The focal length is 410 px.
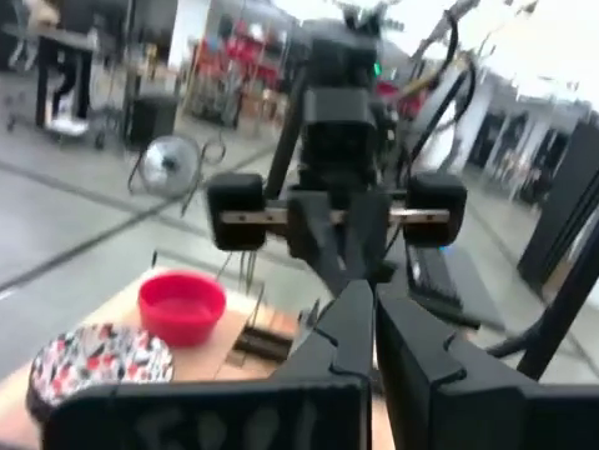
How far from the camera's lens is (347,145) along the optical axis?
0.285 m

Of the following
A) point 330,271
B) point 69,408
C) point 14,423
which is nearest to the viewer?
point 69,408

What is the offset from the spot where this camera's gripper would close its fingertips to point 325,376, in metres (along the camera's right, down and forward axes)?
(-0.017, 0.002, -0.049)

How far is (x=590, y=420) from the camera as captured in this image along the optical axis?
34 mm

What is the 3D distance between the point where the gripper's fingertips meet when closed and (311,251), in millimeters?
163

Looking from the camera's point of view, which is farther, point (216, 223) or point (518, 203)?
point (518, 203)

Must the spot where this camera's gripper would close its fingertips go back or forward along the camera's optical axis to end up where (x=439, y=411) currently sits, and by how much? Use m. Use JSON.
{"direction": "back", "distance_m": 0.052}

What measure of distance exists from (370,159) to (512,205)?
4.777 m

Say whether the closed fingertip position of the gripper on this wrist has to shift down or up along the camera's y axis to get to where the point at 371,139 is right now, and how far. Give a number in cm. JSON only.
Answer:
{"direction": "up", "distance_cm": 8.0}

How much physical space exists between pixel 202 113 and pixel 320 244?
478.1 centimetres

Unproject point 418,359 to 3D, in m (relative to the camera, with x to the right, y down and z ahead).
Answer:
(0.020, 0.022, 0.065)

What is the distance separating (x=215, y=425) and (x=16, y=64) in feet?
17.805

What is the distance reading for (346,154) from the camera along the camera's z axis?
292 millimetres

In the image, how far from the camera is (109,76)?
4.272 m

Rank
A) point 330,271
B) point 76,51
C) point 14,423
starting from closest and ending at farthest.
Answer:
point 330,271 → point 14,423 → point 76,51

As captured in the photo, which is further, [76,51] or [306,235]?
[76,51]

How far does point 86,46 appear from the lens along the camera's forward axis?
3.889 m

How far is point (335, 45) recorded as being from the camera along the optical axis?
0.303 metres

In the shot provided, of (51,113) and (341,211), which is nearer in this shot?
(341,211)

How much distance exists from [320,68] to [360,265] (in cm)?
16.0

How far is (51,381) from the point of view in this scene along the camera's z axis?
469 millimetres

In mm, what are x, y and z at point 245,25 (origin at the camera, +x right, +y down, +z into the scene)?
(-573, -2147, 4437)

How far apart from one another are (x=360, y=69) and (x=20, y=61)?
5173mm

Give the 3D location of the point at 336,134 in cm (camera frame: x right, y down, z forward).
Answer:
(2.6, -6.2, 27.8)

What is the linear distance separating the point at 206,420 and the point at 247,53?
4.886 metres

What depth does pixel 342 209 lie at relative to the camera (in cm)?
29.6

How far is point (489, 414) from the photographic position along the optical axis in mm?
42
